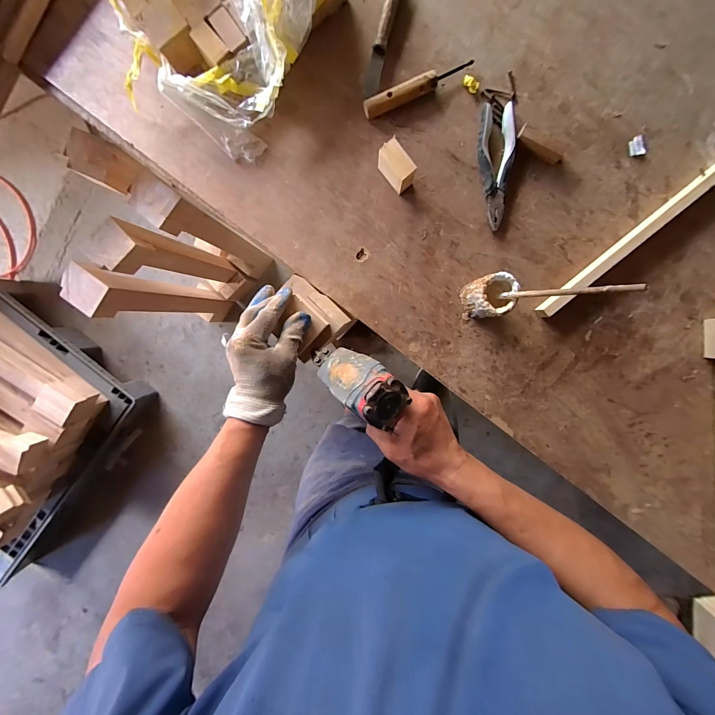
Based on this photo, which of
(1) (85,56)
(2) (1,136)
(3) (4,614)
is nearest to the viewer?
(1) (85,56)

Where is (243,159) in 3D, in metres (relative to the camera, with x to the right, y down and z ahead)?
(-0.199, -0.345, 0.553)

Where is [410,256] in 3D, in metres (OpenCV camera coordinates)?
(0.096, -0.182, 0.573)

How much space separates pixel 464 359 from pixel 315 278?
1.023 ft

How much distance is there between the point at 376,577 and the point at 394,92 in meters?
0.667

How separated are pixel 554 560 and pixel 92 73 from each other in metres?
0.992

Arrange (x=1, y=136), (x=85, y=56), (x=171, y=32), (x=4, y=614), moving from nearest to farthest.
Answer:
(x=171, y=32) < (x=85, y=56) < (x=1, y=136) < (x=4, y=614)

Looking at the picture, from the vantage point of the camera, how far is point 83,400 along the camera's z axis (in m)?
1.114

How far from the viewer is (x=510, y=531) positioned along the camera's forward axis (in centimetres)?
33.6

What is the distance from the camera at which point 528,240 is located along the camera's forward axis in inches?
21.97

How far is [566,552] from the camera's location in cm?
31.5

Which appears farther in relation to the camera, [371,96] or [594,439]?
[594,439]

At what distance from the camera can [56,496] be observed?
1.351 metres

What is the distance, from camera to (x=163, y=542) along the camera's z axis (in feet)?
1.040

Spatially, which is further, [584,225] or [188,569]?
[584,225]

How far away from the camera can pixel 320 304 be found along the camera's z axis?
0.455 meters

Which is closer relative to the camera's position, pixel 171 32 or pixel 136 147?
pixel 171 32

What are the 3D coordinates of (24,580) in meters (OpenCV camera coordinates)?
(-1.627, 1.088, 1.546)

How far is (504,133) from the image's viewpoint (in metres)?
0.526

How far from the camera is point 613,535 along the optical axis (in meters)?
1.228

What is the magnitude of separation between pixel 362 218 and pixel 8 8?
651mm

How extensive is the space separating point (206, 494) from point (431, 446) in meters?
0.252

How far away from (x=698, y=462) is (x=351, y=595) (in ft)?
2.213
